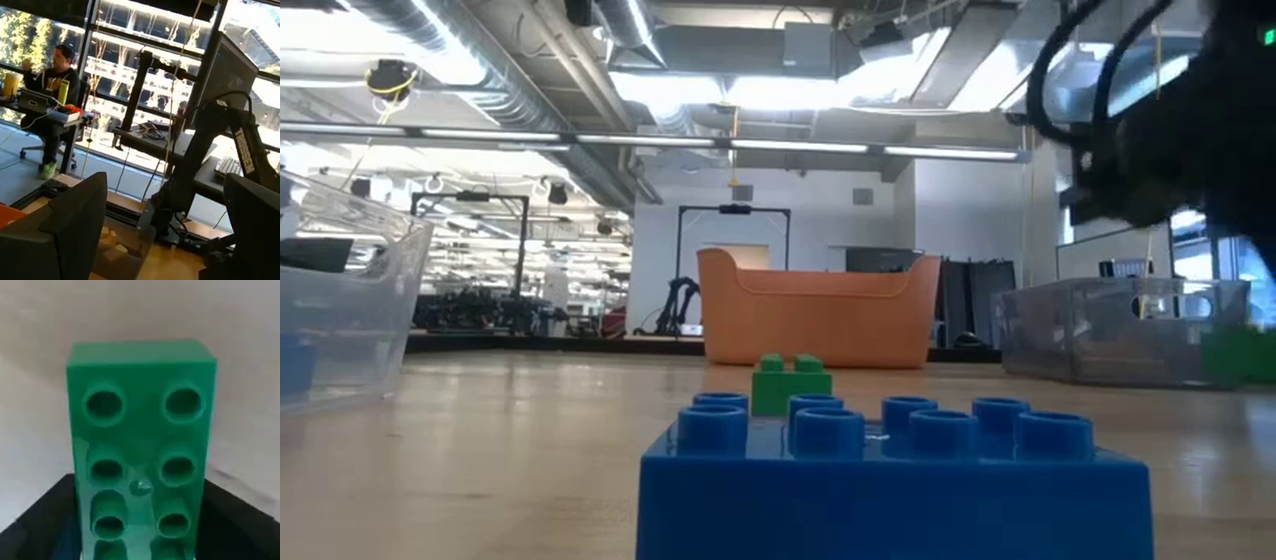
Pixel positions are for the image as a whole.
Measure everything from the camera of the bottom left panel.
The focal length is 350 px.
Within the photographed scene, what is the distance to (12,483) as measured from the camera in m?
0.121

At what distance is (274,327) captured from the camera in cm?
10.2

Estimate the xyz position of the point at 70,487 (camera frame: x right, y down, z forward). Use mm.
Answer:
(-18, 18, 91)

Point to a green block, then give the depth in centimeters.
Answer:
[140, 420], 7.6 centimeters

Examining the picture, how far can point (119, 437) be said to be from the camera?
3.03 inches

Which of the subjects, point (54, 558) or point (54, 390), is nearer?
point (54, 558)

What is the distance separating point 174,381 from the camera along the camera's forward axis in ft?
0.238

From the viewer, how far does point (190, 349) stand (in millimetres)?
79

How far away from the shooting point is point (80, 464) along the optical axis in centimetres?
8.0

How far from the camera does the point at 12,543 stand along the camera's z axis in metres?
0.061

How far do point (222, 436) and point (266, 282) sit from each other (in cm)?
4.6

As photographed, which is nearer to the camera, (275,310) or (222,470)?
(275,310)

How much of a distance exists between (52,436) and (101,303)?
45 millimetres

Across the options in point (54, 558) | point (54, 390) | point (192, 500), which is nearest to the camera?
point (54, 558)

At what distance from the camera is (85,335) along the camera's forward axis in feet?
0.330

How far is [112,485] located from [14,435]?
0.162 feet

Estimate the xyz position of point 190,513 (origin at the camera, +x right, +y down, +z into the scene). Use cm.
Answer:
(1.2, 2.3, 8.6)
